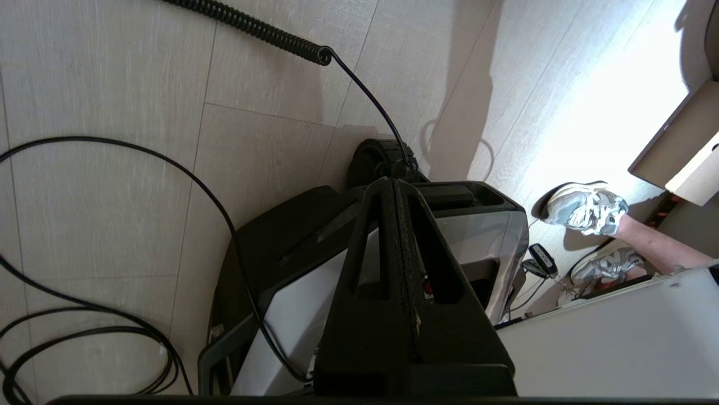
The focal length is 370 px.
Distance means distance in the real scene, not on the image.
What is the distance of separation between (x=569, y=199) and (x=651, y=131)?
1.108ft

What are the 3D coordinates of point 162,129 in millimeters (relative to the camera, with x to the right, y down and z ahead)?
(-269, -110, 503)

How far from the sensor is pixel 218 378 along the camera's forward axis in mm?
512

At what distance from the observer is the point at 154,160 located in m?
0.52

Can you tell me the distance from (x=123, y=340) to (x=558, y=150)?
1.03 metres

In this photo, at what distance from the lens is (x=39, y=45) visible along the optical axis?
0.40 m

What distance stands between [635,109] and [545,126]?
0.31 metres

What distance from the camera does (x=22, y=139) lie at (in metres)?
0.45

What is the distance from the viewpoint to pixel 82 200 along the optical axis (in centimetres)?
51.5

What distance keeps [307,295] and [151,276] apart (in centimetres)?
35.2

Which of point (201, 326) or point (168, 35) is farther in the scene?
point (201, 326)

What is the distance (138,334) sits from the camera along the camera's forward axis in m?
0.70

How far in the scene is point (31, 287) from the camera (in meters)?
0.56

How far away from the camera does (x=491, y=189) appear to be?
53.6cm

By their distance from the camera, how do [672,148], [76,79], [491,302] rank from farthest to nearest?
[672,148], [491,302], [76,79]

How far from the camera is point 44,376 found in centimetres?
66.8

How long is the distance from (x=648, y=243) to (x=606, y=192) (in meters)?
0.16

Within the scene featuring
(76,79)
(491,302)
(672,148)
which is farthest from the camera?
(672,148)

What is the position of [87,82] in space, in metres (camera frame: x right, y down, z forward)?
(-0.324, -0.153, 0.439)

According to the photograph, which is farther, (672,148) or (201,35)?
(672,148)

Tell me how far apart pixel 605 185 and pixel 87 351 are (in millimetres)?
1321

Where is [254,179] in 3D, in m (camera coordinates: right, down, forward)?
(-0.170, -0.050, 0.604)

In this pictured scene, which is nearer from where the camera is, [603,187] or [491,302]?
[491,302]
